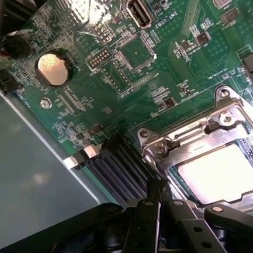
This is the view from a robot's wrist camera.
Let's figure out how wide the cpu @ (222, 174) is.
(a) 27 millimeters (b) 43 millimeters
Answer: b
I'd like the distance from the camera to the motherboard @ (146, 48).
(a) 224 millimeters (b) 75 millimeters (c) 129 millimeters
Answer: c
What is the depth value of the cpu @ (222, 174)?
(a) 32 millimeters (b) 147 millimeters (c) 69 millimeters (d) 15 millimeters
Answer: b
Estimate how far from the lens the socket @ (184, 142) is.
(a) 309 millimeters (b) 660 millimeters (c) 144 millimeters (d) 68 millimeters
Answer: c
